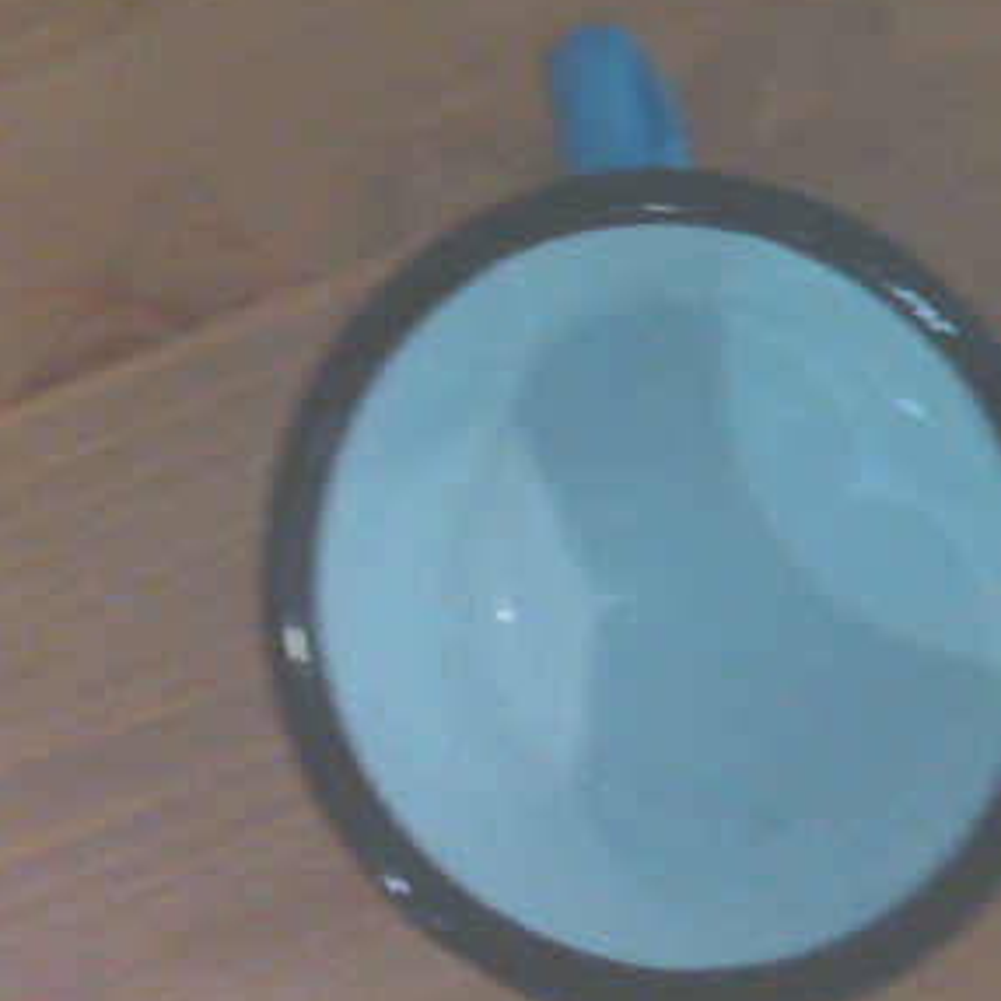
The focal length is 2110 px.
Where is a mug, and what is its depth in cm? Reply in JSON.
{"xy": [670, 589], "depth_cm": 30.6}
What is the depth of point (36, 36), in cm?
32.8
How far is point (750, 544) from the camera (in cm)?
30.5
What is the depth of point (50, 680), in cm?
31.3
